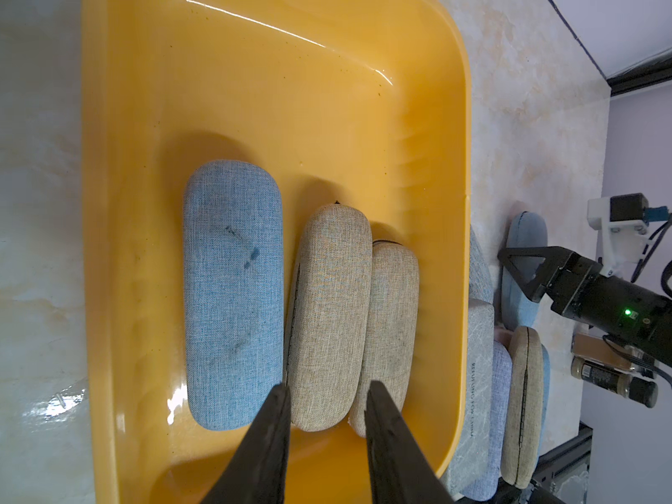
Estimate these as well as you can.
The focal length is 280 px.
* **distance the spot at x=386, y=192 to the spot at x=338, y=191 (cm):** 5.4
* **the spot at x=86, y=386 or the spot at x=386, y=192 in front:** spot at x=86, y=386
* **depth at the spot at x=576, y=308 (cm):** 33.4
